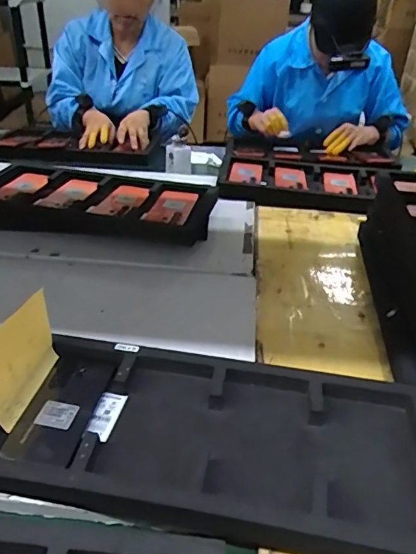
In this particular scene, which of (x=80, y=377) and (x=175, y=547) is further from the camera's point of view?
(x=80, y=377)

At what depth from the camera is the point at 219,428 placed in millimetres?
538

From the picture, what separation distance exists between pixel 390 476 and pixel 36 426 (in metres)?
0.381

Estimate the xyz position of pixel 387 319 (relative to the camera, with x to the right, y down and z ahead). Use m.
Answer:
(0.271, 0.065, 0.745)

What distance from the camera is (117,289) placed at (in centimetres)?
81.2

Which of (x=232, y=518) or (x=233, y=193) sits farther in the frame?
(x=233, y=193)

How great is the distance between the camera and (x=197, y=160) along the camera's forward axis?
1498mm

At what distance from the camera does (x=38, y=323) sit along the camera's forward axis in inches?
23.33

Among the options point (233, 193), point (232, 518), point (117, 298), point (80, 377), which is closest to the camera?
point (232, 518)

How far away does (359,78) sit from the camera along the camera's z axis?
1456mm

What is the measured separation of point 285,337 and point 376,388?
0.168 metres

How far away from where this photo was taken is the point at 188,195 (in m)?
1.011

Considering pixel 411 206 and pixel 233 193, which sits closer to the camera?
pixel 411 206

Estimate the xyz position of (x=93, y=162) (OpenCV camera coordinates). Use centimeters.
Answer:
(-33.7, -33.6, 143.3)

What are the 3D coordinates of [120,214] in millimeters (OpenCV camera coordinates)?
(-172, -123, 954)

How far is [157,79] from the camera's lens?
1589 mm

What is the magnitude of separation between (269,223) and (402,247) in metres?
0.320

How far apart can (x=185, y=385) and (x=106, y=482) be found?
0.167 metres

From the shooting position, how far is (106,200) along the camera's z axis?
3.294ft

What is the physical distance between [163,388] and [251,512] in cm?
20.0

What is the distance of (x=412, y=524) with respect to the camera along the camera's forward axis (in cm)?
44.2

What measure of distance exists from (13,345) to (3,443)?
0.357 ft

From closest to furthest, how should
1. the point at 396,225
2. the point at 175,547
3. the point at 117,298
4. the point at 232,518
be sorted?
the point at 175,547 → the point at 232,518 → the point at 117,298 → the point at 396,225
